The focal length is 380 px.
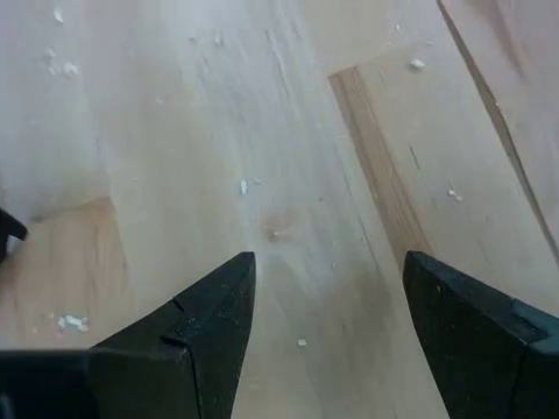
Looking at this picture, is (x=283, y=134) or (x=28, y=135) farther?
(x=28, y=135)

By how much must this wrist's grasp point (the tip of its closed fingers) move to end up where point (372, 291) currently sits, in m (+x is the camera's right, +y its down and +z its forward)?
(0.012, 0.007, 0.009)

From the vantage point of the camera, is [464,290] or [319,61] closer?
[464,290]

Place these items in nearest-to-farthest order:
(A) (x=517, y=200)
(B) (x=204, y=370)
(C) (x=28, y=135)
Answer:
1. (B) (x=204, y=370)
2. (A) (x=517, y=200)
3. (C) (x=28, y=135)

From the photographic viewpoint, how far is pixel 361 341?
4.56 inches

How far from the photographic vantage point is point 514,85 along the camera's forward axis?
118 millimetres

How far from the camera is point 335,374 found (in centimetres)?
11.6

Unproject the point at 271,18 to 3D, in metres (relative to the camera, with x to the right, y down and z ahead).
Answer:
(-0.003, -0.071, 0.141)

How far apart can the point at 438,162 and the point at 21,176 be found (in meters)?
0.154

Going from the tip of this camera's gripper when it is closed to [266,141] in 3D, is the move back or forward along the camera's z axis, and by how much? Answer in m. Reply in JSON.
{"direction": "forward", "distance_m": 0.025}

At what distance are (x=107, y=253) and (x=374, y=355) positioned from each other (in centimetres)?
9.7

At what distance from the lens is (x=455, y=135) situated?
0.120m

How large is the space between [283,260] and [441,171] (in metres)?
0.058

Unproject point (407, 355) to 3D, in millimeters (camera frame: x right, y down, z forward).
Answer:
(38, 44, 112)

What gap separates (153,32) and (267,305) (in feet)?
0.371

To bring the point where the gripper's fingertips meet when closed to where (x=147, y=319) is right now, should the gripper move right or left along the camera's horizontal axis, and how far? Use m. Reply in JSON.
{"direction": "left", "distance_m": 0.041}

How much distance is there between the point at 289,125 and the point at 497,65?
0.235 feet

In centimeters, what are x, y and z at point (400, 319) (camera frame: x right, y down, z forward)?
(3.7, 3.4, 11.4)

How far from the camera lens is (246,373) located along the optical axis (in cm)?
12.2

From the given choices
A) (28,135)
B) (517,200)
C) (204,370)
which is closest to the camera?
(204,370)

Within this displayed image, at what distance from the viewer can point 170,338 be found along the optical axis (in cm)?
6.4

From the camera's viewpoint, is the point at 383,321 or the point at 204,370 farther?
the point at 383,321

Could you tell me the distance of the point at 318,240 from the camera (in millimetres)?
124

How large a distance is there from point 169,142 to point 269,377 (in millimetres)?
88

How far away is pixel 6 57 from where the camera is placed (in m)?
0.164

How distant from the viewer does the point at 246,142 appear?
0.135 meters

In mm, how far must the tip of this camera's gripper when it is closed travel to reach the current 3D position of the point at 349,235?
18
